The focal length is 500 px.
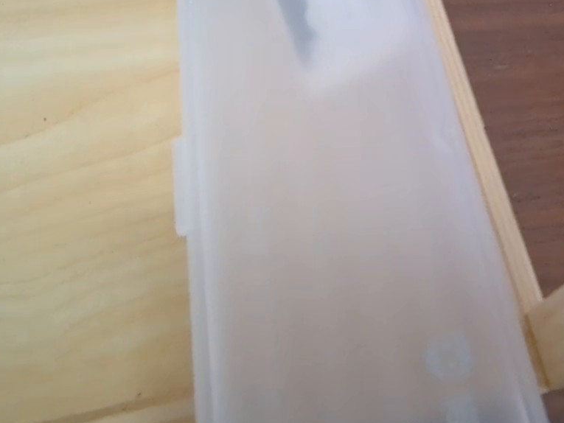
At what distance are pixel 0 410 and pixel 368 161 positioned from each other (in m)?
0.108

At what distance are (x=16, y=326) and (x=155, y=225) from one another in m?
0.040

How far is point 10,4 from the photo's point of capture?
185mm

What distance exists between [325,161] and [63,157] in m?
0.084

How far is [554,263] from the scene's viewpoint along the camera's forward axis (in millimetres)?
153

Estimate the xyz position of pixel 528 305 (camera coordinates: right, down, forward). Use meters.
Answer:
(0.067, 0.024, 0.127)

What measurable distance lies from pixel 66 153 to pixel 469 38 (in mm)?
150

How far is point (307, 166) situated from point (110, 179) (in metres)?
0.066

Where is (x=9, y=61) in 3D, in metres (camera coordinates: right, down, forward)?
(-0.085, -0.046, 0.177)

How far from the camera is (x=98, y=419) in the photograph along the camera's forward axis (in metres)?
0.139

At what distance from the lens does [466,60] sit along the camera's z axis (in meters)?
0.185

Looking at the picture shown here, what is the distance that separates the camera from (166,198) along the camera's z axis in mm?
159

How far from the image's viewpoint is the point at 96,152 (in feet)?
0.543

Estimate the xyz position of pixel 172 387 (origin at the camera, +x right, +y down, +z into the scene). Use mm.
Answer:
(-26, 42, 142)

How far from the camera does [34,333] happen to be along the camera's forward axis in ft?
0.490

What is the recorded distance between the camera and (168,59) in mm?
174

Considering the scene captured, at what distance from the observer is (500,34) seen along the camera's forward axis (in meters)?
0.188

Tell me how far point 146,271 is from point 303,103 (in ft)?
0.205
